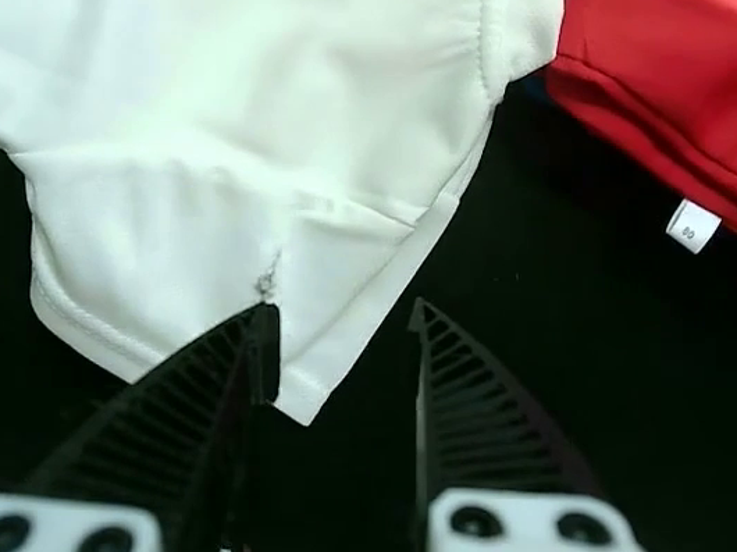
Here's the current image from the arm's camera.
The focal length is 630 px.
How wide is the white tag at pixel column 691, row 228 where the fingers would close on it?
1.5 centimetres
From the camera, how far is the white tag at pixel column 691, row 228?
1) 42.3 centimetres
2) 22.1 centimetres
2) 22.1 centimetres
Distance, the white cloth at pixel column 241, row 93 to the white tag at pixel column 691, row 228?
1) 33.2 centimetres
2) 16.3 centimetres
2) 16.3 centimetres
